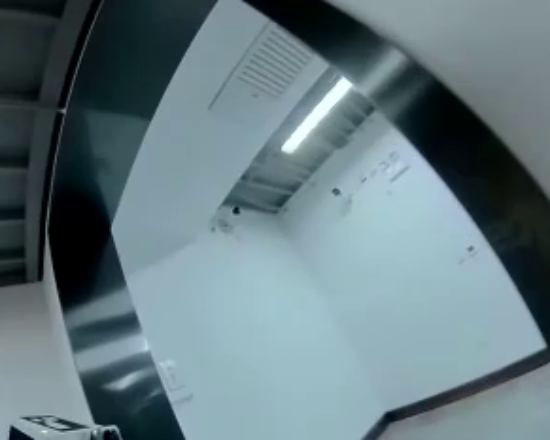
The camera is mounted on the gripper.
Figure out whether the surface at (188, 371) or the surface at (278, 257) is nearer the camera. Answer in a sentence.
The nearer one is the surface at (188, 371).
So how far away from us is the surface at (494, 342) in this picture, in m? Tell me briefly.
About 2.13 m.
What is the depth value of the surface at (382, 76), in m? Tell me briefly.
About 0.24 m.
How far into the scene is the surface at (246, 80), counting from the camera, in m? Tell me briefly.
1.85 m.
For this image, determine the depth of the surface at (116, 201). Measure in m. Answer in a sentence.
It's 1.83 m away.
What is the depth value of the surface at (159, 91), in m? Tell me briefly.
About 1.51 m.
The surface at (116, 201) and the surface at (159, 91): distance, in m? Tell me briefly.
0.77 m
